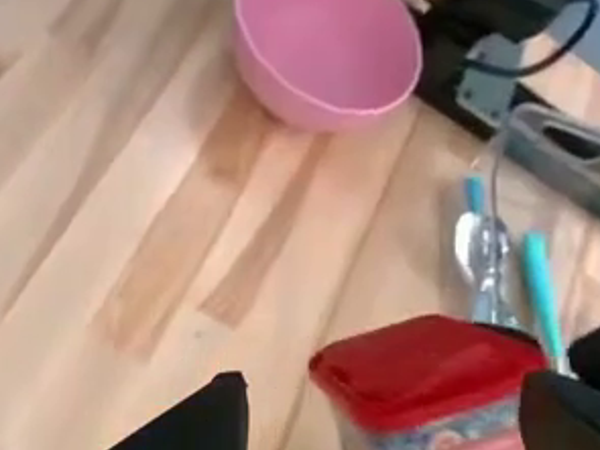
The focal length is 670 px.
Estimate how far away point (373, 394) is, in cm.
14.6
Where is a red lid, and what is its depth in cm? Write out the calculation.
Pixel: (426, 369)
Endpoints: (331, 398), (523, 340)
Span in the image = sqrt((523 - 331)^2 + (398 - 340)^2) = 201 px
Real span: about 4.7 cm
Depth = focal length * real span / span in the image = 670 * 4.7 / 201 = 15.7 cm
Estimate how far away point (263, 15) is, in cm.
50.8
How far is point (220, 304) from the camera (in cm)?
45.2
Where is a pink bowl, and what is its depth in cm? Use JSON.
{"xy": [330, 53], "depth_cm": 53.5}
